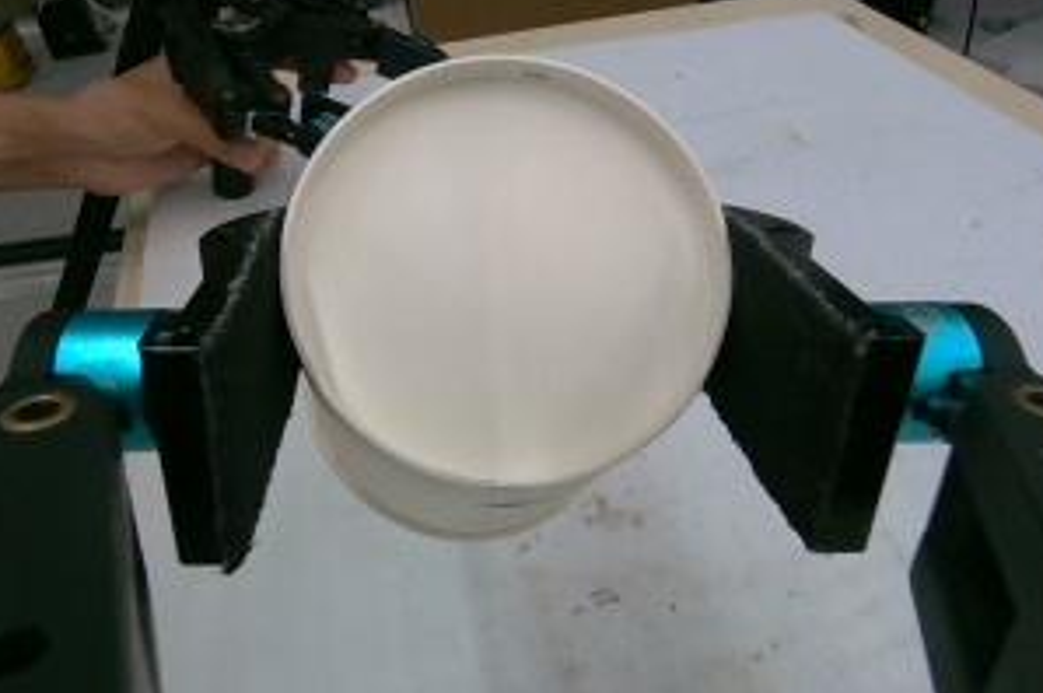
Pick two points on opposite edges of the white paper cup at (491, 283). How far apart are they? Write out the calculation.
True size ≈ 5.5 cm
Opposite edges: (360, 105), (622, 460)
Size in the image = √((622 - 360)² + (460 - 105)²) = 441 px
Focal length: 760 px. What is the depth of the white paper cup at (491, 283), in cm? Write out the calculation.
Depth = focal length · true size / size in the image = 760 · 5.5 / 441 = 9.5 cm
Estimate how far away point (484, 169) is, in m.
0.099
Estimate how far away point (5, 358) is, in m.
1.360
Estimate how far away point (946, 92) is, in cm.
47.5
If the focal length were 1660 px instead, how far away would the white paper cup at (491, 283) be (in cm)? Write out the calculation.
Depth = focal length · true size / size in the image = 1660 · 5.5 / 441 = 20.7 cm
